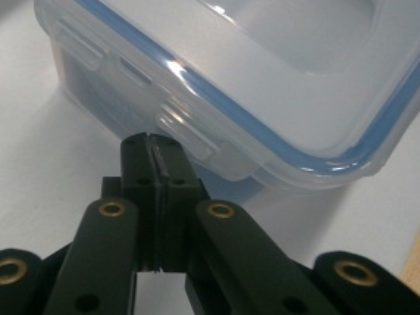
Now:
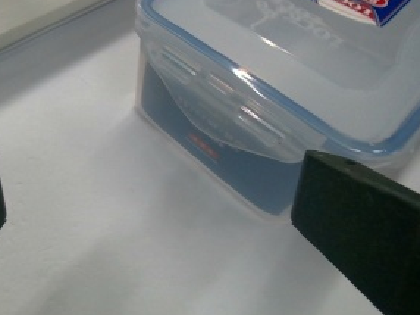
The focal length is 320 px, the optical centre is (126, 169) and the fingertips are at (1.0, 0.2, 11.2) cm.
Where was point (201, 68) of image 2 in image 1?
[111, 49]
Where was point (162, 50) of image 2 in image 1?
[59, 23]
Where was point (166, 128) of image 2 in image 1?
[97, 114]
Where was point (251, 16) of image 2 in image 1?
out of view
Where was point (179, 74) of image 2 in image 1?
[84, 55]
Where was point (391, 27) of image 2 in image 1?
out of view
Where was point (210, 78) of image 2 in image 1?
[123, 63]
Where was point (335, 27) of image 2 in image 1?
out of view
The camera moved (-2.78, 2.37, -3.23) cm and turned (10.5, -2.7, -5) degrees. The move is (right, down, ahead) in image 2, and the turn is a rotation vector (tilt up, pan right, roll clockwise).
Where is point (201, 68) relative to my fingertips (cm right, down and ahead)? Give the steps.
In image 1: (111, 49)
Lens distortion: small
Without the rotation = (111, 49) rotated by (-10.5, 2.7, 5) degrees = (134, 112)
Parallax in x = 134 - 201 = -67 px
Pixels from centre = 134 - 126 = 8 px
Depth = (focal length × move right - pixels from centre × move ahead) / parallax = (320 × (-2.78) - 8 × (-3.23)) / (-67) = (-889.6 - (-25.84)) / (-67) = -863.76 / (-67) = 12.9 cm
Right of the camera = (x - centre x) × depth / focal length = (201 - 126) × 12.9 / 320 = 3.0 cm
Down from the camera = (y - centre y) × depth / focal length = (68 - 169) × 12.9 / 320 = -4.1 cm
From the fingertips = (right, down, depth) - fingertips = (3.0, -4.1, 12.9) - (1.0, 0.2, 11.2) = (2.0, -4.3, 1.7) cm
Between the fingers? no
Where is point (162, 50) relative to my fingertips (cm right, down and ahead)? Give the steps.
In image 1: (59, 23)
Lens distortion: small
Without the rotation = (59, 23) rotated by (-10.5, 2.7, 5) degrees = (88, 86)
Parallax in x = 88 - 162 = -74 px
Pixels from centre = 88 - 126 = -38 px
Depth = (focal length × move right - pixels from centre × move ahead) / parallax = (320 × (-2.78) - (-38) × (-3.23)) / (-74) = (-889.6 - 122.74) / (-74) = -1012.34 / (-74) = 13.7 cm
Right of the camera = (x - centre x) × depth / focal length = (162 - 126) × 13.7 / 320 = 1.5 cm
Down from the camera = (y - centre y) × depth / focal length = (50 - 169) × 13.7 / 320 = -5.1 cm
From the fingertips = (right, down, depth) - fingertips = (1.5, -5.1, 13.7) - (1.0, 0.2, 11.2) = (0.5, -5.3, 2.5) cm
Between the fingers? no
